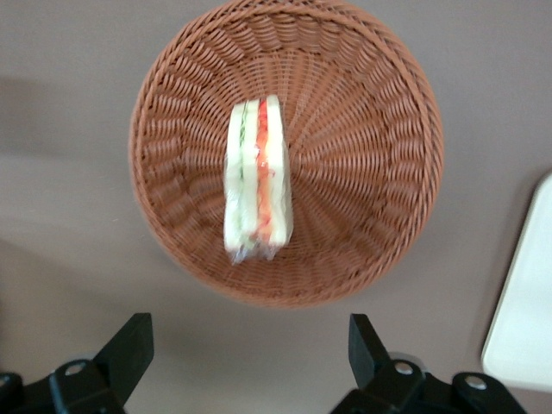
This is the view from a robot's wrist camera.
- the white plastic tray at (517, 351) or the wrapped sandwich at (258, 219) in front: The wrapped sandwich.
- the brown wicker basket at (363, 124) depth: 13.2 inches.
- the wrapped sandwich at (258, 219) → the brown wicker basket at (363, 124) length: 6.2 inches.
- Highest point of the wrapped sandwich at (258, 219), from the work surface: 4.9 inches.
